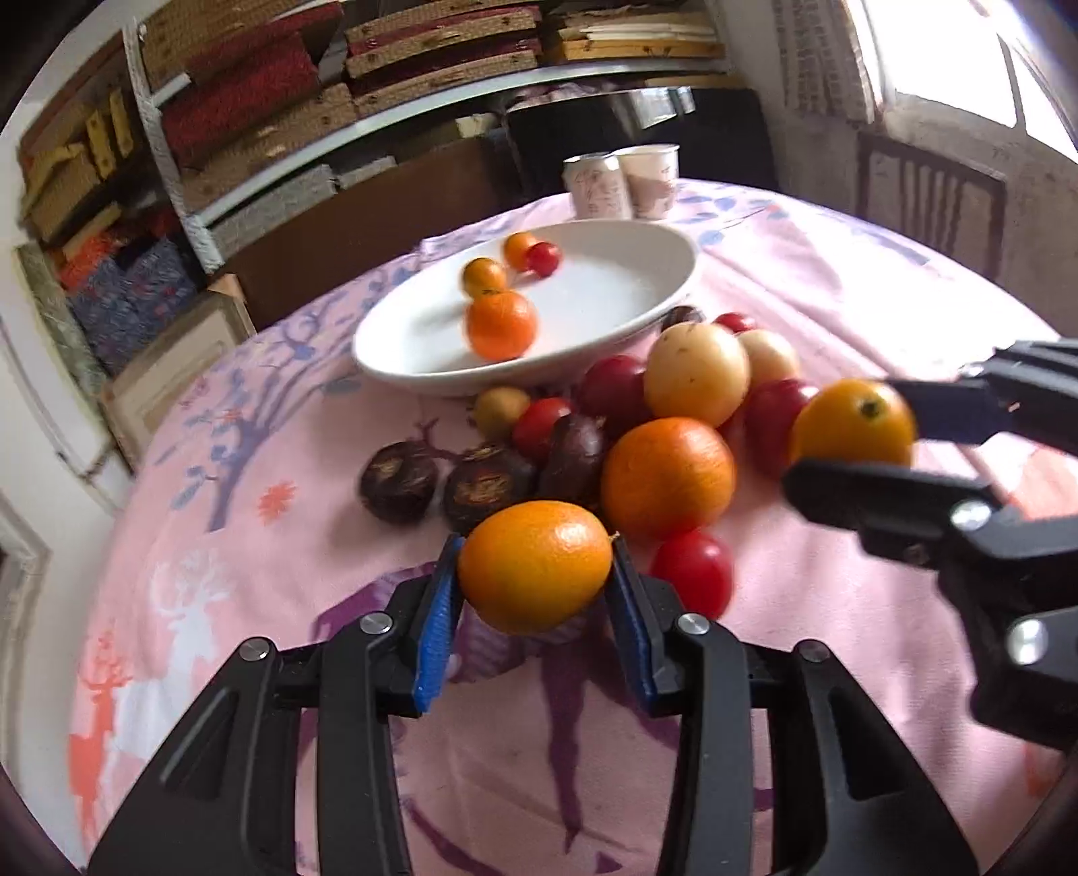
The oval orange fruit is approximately 1.5 inches in width.
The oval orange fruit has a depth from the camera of 3.7 inches.
